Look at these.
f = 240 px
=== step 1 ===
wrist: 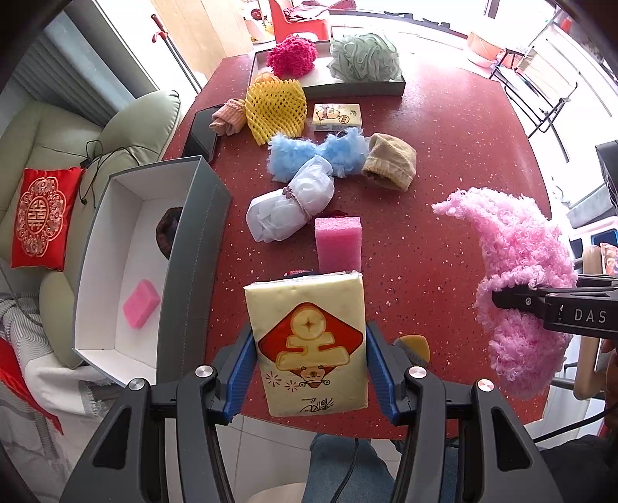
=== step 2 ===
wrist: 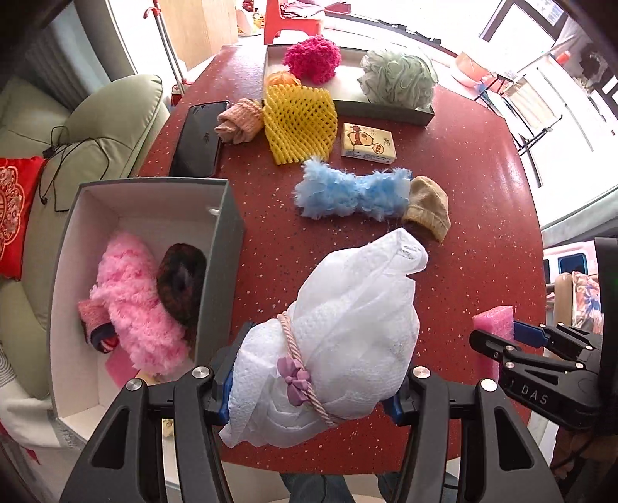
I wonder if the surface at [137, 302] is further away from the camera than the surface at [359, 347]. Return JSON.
{"estimate": true}
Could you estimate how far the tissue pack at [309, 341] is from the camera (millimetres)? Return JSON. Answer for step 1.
{"estimate_mm": 100}
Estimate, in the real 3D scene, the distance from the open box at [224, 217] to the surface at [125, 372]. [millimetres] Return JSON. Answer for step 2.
{"estimate_mm": 222}
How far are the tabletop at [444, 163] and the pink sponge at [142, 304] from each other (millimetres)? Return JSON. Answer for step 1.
{"estimate_mm": 504}
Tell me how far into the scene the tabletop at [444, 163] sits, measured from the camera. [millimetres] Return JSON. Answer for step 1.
{"estimate_mm": 303}
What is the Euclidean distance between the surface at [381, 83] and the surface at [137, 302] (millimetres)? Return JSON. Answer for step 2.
{"estimate_mm": 415}
